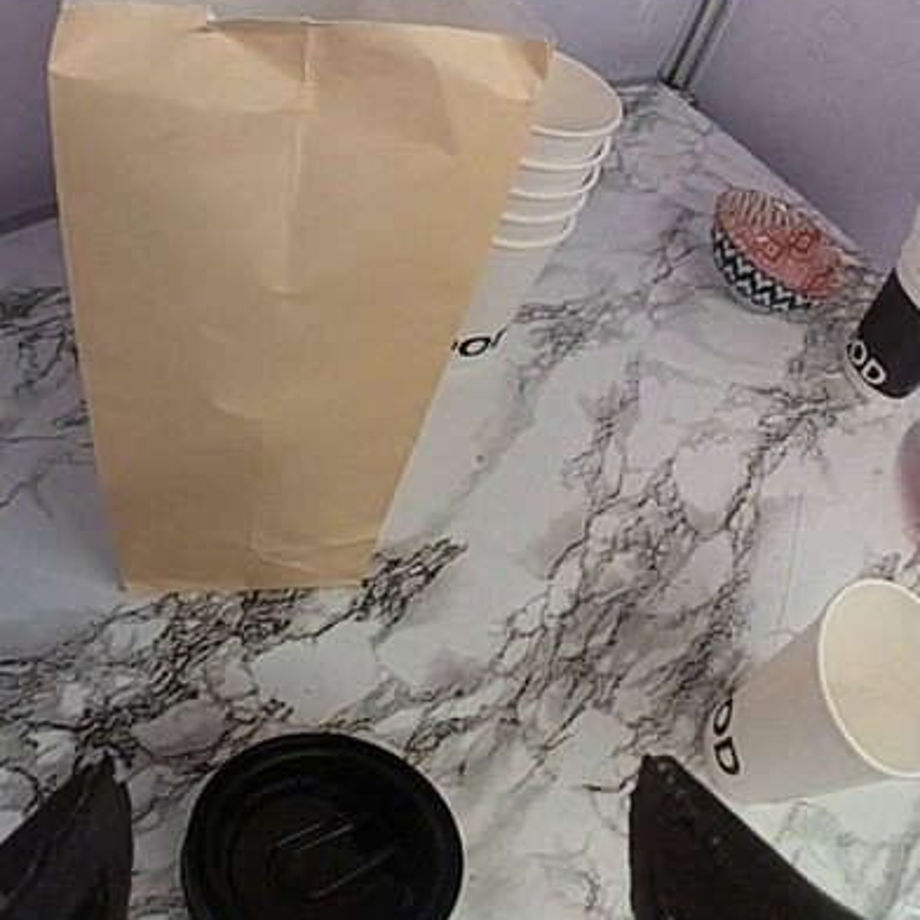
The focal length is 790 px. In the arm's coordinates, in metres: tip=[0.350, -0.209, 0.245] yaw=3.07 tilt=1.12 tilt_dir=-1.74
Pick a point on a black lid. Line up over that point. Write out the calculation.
Black lid: at (318, 839)
Where the gripper would land: (276, 884)
Error right in the image ≈ 0.015 m
Error up in the image ≈ 0.017 m
Image right, in the arm's axes = (cos(yaw), sin(yaw)) = (cos(3.07), sin(3.07)) = (-0.997, 0.072)
Image up, in the arm's axes = (-sin(yaw), cos(yaw)) = (-0.072, -0.997)
Move = error right × image right + error up × image up = 0.015 × (-0.997, 0.072) + 0.017 × (-0.072, -0.997) = (-0.016, -0.016) m
New position = tip + move = (0.350, -0.209) + (-0.016, -0.016) = (0.334, -0.225) m
Length of the move = √((-0.016)² + (-0.016)²) = 0.023 m
Lined up before the move (within 0.02 m)? 0.023 ≥ 0.02, so no
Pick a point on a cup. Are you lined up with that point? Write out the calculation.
Cup: at (860, 702)
Where the gripper would land: (276, 884)
Error right in the image ≈ 0.265 m
Error up in the image ≈ 0.060 m
Image right, in the arm's axes = (cos(yaw), sin(yaw)) = (cos(3.07), sin(3.07)) = (-0.997, 0.072)
Image up, in the arm's axes = (-sin(yaw), cos(yaw)) = (-0.072, -0.997)
Move = error right × image right + error up × image up = 0.265 × (-0.997, 0.072) + 0.060 × (-0.072, -0.997) = (-0.269, -0.041) m
New position = tip + move = (0.350, -0.209) + (-0.269, -0.041) = (0.081, -0.250) m
Length of the move = √((-0.269)² + (-0.041)²) = 0.272 m
Lined up (within 0.02 m)? 0.272 ≥ 0.02, so no
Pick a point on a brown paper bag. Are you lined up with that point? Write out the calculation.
Brown paper bag: at (292, 97)
Where the gripper would land: (276, 884)
Error right in the image ≈ -0.020 m (measured in the arm's xy plane; from this camera angle, the point appears right of the landing spot)
Error up in the image ≈ 0.137 m
Image right, in the arm's axes = (cos(yaw), sin(yaw)) = (cos(3.07), sin(3.07)) = (-0.997, 0.072)
Image up, in the arm's axes = (-sin(yaw), cos(yaw)) = (-0.072, -0.997)
Move = error right × image right + error up × image up = -0.020 × (-0.997, 0.072) + 0.137 × (-0.072, -0.997) = (0.010, -0.138) m
New position = tip + move = (0.350, -0.209) + (0.010, -0.138) = (0.360, -0.347) m
Length of the move = √(0.010² + (-0.138)²) = 0.138 m
Lined up (within 0.02 m)? 0.138 ≥ 0.02, so no
